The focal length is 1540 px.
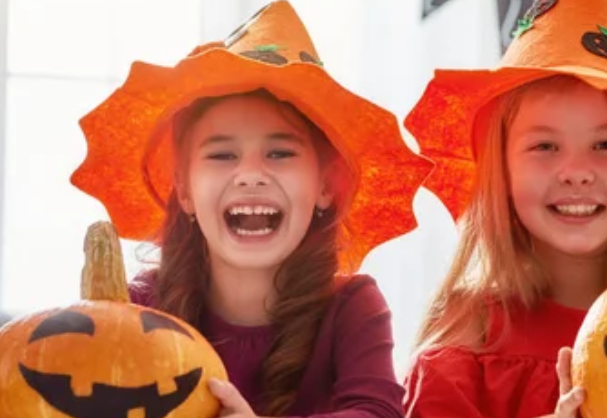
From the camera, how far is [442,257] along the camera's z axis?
3901 millimetres

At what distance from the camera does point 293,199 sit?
5.71ft

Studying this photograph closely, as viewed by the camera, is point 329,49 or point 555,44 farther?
point 329,49

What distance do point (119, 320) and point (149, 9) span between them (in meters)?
2.63

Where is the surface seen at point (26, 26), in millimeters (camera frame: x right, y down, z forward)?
(-670, -443, 3775)

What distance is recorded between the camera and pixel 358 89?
3.81m

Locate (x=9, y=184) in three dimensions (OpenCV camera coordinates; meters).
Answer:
(-0.70, -0.06, 3.73)

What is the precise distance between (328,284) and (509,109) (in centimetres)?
38

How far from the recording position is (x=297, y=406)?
1.73m

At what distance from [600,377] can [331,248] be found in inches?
24.4

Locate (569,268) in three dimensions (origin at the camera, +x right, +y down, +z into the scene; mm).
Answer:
(353, 79, 2037)

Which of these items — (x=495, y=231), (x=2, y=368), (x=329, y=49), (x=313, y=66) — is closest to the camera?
(x=2, y=368)

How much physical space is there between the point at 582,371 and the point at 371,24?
2.60m

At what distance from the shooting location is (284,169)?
174cm

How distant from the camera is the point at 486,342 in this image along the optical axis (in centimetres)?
196

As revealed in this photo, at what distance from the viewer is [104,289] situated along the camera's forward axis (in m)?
1.40

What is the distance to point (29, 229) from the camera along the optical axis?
3.74 metres

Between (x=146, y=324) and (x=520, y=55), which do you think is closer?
(x=146, y=324)

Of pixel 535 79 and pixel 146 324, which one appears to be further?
pixel 535 79

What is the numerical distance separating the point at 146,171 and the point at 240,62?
0.27 metres

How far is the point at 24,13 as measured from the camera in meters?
3.77

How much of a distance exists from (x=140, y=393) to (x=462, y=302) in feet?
2.62

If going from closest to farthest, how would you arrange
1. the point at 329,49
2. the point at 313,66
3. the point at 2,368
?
the point at 2,368 < the point at 313,66 < the point at 329,49
